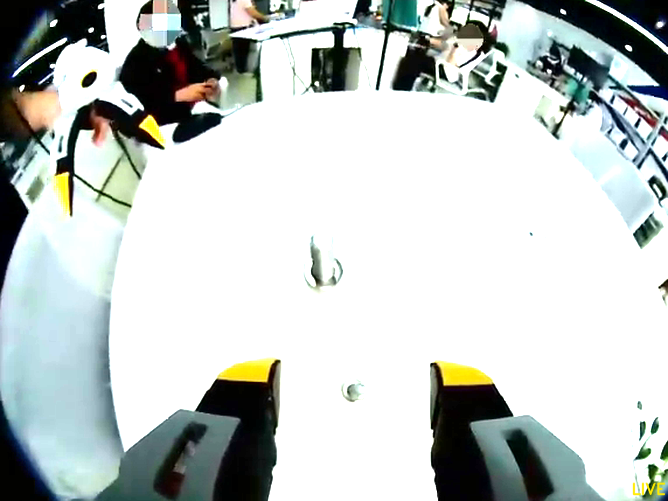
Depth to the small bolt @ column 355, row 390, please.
18.7 centimeters
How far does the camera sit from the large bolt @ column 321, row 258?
19.5 centimeters
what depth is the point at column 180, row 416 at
5.6 centimeters
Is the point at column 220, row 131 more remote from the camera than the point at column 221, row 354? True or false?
True
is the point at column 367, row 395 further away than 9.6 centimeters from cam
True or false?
True
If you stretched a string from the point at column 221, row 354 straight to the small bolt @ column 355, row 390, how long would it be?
12.7 centimeters
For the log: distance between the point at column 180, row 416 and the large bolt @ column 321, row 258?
15.3 centimeters
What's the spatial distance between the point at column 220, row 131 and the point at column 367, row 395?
49.5 centimeters
